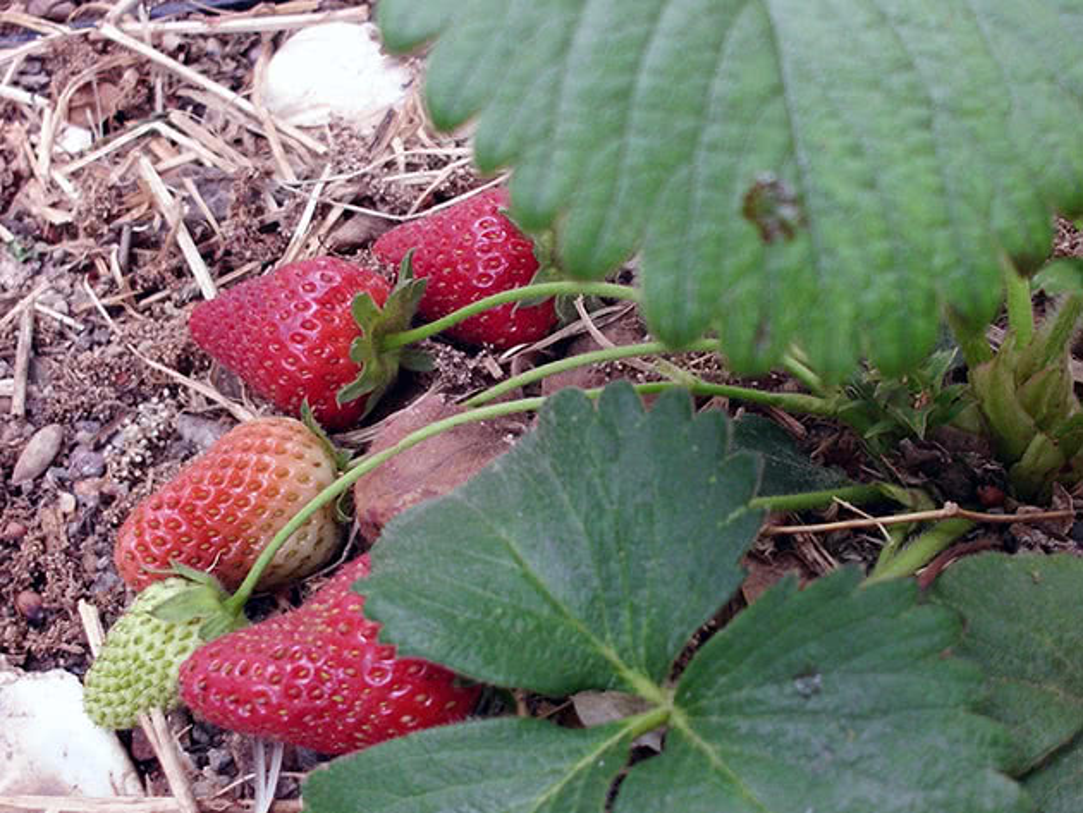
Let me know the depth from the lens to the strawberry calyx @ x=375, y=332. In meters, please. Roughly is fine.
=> The estimated depth of the strawberry calyx @ x=375, y=332 from the camera is 0.27 meters.
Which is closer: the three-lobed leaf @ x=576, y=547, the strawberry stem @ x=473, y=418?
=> Depth-wise, of the three-lobed leaf @ x=576, y=547 and the strawberry stem @ x=473, y=418, the nearer is the three-lobed leaf.
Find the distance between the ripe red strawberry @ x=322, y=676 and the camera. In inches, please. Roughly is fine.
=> The ripe red strawberry @ x=322, y=676 has a depth from the camera of 9 inches.
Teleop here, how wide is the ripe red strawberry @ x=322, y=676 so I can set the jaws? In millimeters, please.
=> The true width of the ripe red strawberry @ x=322, y=676 is 24 millimeters.
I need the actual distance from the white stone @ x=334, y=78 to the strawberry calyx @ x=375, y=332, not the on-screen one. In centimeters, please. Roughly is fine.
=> The straight-line distance between the white stone @ x=334, y=78 and the strawberry calyx @ x=375, y=332 is 8 centimeters.
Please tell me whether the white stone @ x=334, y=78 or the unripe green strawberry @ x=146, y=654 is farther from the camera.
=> Of the white stone @ x=334, y=78 and the unripe green strawberry @ x=146, y=654, the one sitting further away is the white stone.
